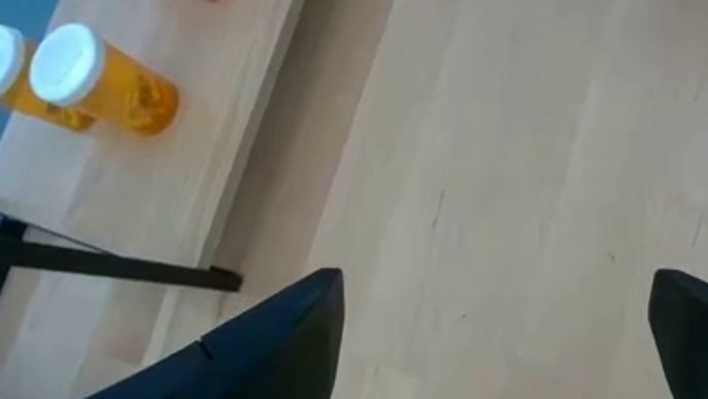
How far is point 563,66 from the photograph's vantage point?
1.091ft

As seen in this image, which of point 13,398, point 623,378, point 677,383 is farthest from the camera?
point 13,398

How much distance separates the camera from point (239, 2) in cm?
38.9

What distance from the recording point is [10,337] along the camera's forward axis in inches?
18.32

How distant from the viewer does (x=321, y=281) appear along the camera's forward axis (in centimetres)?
10.0

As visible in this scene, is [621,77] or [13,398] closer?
[621,77]

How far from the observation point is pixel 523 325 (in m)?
0.31

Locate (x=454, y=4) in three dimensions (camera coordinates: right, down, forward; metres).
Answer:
(0.065, -0.125, 0.374)

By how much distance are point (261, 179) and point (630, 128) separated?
0.772 feet

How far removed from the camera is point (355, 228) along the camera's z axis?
36.7 centimetres

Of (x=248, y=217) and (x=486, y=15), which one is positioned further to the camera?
(x=248, y=217)

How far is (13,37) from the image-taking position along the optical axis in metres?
0.37

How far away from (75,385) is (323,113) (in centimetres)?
25.1

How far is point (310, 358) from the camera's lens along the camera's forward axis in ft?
0.29

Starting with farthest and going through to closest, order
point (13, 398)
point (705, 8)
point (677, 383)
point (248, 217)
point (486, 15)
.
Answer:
point (13, 398)
point (248, 217)
point (486, 15)
point (705, 8)
point (677, 383)

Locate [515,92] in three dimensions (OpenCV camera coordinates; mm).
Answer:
(97, -64, 342)

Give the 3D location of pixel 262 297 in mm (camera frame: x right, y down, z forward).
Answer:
(-56, 62, 384)

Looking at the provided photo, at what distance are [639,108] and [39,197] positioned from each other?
1.263ft

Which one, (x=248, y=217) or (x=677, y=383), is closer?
(x=677, y=383)

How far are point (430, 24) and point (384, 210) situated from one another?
0.408 ft

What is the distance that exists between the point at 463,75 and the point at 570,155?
0.280 ft

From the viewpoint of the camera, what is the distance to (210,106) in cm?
37.9

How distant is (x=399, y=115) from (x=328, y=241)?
0.09 meters
